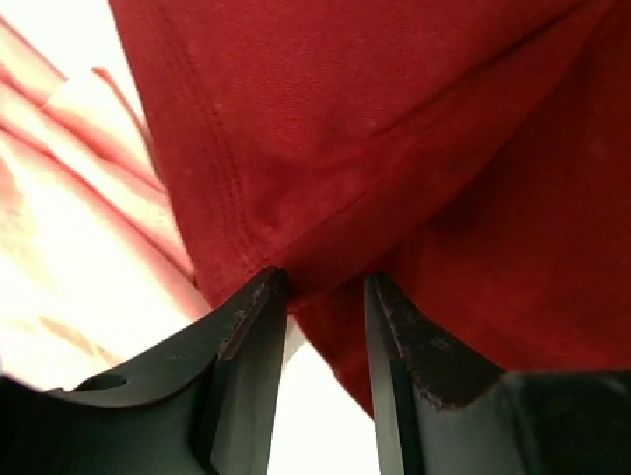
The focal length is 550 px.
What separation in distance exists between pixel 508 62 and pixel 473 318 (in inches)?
2.81

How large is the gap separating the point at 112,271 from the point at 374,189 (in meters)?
0.144

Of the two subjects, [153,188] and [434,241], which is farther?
[153,188]

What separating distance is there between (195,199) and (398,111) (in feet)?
0.245

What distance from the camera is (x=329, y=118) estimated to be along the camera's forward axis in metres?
0.137

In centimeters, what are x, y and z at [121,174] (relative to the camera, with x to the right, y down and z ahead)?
(-7.8, -2.6, 22.3)

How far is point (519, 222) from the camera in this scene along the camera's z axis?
0.132 metres

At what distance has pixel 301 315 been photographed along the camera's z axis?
0.534 feet

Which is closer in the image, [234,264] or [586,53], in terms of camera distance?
[586,53]

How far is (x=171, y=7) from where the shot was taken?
6.23 inches

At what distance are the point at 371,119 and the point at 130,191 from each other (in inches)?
4.92

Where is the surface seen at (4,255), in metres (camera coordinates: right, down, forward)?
(-0.153, 0.009, 0.276)

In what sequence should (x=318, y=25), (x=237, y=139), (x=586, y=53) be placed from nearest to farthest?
(x=586, y=53) → (x=318, y=25) → (x=237, y=139)

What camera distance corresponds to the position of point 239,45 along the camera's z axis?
14.8 centimetres

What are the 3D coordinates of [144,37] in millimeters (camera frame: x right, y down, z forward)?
(-52, -61, 167)

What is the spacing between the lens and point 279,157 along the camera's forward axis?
15.2 cm

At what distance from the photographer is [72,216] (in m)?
0.234

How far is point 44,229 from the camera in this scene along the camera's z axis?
0.848 feet

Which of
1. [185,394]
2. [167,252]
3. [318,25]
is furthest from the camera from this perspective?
[167,252]

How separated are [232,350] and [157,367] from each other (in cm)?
1.2

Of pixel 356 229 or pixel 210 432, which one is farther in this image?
pixel 356 229

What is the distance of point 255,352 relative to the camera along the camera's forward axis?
10.1cm

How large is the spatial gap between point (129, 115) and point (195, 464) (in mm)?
188
